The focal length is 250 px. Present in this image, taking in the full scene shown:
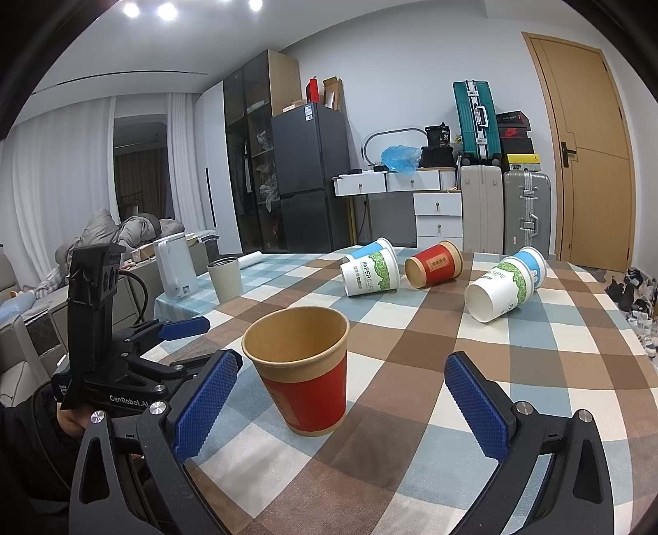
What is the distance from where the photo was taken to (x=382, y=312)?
37.1 centimetres

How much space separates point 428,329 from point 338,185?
2.067 meters

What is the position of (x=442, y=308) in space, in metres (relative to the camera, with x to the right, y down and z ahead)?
(0.154, 0.039, 0.356)

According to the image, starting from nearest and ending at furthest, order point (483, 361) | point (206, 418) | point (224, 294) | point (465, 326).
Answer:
point (206, 418)
point (483, 361)
point (465, 326)
point (224, 294)

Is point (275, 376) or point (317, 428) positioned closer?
point (275, 376)

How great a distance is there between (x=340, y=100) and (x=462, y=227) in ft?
6.567

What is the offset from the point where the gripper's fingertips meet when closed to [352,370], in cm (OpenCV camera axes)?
(1.3, 5.6, 12.8)

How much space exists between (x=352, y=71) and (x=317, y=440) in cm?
321.8

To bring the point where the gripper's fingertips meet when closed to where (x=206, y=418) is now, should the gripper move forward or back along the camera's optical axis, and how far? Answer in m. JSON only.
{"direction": "back", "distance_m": 0.053}

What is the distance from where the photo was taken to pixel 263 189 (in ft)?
9.938

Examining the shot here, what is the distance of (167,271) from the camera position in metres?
0.787

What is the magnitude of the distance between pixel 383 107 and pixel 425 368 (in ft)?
8.947

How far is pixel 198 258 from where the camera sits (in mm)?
1298

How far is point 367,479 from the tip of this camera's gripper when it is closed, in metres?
0.100

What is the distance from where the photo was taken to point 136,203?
130.65 inches

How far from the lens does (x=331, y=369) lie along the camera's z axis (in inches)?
6.10

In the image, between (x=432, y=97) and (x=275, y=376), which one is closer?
(x=275, y=376)

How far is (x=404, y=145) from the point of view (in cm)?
208.9

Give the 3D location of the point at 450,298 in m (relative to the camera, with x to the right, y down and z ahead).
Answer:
(0.180, 0.026, 0.383)

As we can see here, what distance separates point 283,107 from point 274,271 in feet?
8.350

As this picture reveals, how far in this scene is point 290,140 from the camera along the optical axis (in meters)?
2.259

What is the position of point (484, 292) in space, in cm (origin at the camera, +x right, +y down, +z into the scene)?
(18.3, 1.2, 28.2)

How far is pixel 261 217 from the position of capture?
3.234m

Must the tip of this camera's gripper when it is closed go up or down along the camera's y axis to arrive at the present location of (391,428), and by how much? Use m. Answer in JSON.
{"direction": "down", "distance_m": 0.081}

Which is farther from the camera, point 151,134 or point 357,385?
point 151,134

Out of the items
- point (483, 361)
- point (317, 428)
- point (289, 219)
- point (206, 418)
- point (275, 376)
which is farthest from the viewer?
point (289, 219)

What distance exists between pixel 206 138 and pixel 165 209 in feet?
4.971
